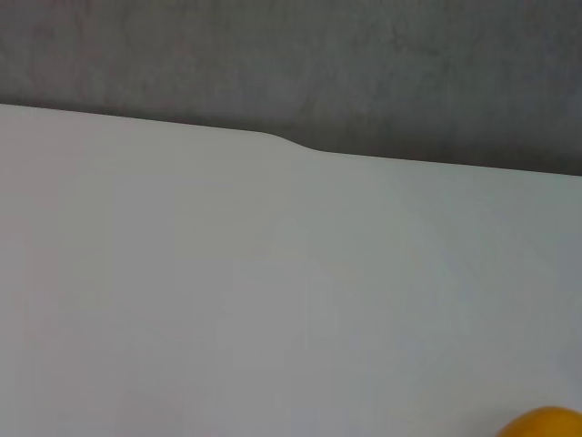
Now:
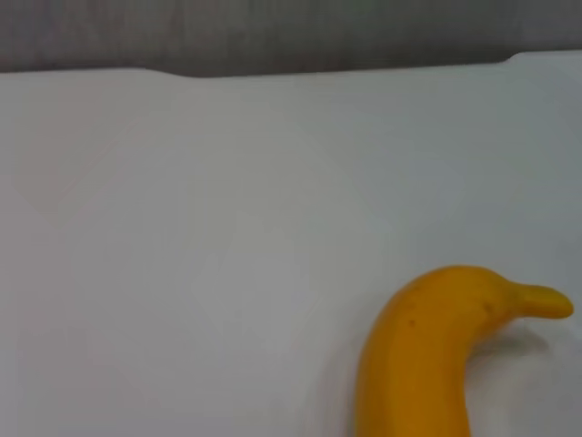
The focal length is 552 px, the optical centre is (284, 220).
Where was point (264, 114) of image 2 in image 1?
[376, 198]
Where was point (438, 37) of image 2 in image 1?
[533, 143]
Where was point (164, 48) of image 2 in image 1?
[293, 119]
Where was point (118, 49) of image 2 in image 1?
[255, 115]
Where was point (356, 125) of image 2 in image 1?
[456, 221]
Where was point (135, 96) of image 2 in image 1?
[268, 163]
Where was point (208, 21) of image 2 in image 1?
[337, 103]
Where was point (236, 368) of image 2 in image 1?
out of view
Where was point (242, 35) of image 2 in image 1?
[361, 118]
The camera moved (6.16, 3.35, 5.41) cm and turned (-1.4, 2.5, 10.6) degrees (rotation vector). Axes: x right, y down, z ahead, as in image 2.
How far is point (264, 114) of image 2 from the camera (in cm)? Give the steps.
In image 1: (376, 198)
Lens distortion: small
With the camera's turn undone = (376, 198) rotated by (1.4, -2.5, -10.6) degrees = (345, 170)
Parallax in x = 345 − 264 = 81 px
Pixels from centre = 345 − 284 = 61 px
Depth = (focal length × move right − pixels from centre × move ahead) ÷ parallax = (552 × 6.16 − 61 × 5.41) ÷ 81 = (3400.32 − 330.01) ÷ 81 = 3070.31 ÷ 81 = 37.9 cm
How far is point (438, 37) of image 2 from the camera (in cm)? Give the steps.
In image 1: (533, 143)
Lens distortion: small
With the camera's turn undone = (533, 143) rotated by (1.4, -2.5, -10.6) degrees = (487, 89)
Parallax in y = 89 − 37 = 52 px
Pixels from centre = 89 − 220 = -131 px
Depth = (focal length × move down − pixels from centre × move ahead) ÷ parallax = (552 × 3.35 − (-131) × 5.41) ÷ 52 = (1849.2 − (-708.71)) ÷ 52 = 2557.91 ÷ 52 = 49.2 cm
